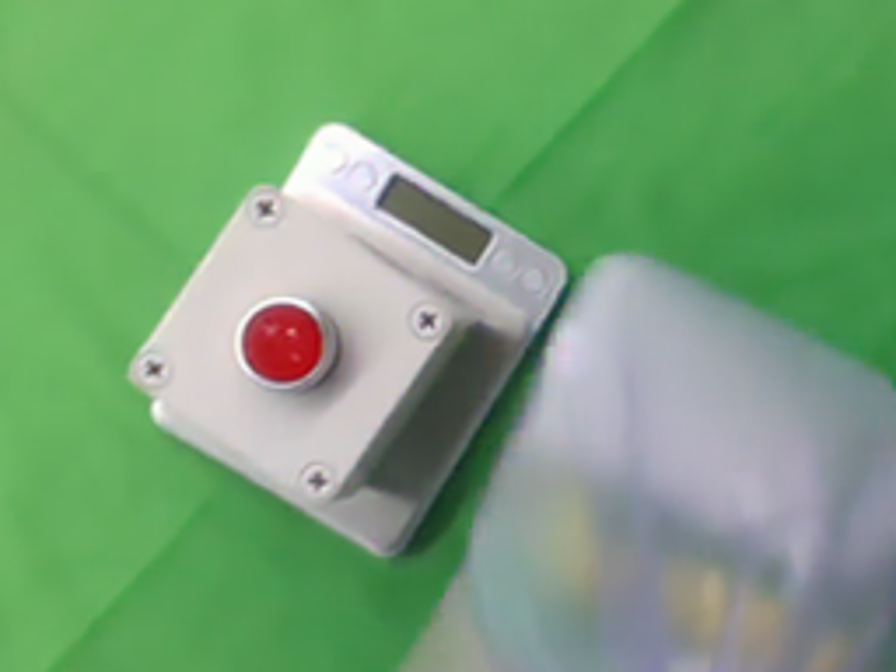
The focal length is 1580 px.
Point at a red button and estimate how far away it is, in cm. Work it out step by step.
Position in the image: (285, 341)
Opposite edges: (254, 312), (318, 376)
Size in the image = √((318 − 254)² + (376 − 312)²) = 91 px
Real size ≈ 2.7 cm
Distance = focal length × real size ÷ size in the image = 1580 × 2.7 ÷ 91 = 46.9 cm
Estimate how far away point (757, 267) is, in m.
0.582
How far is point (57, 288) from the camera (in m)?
0.582
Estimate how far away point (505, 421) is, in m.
0.581
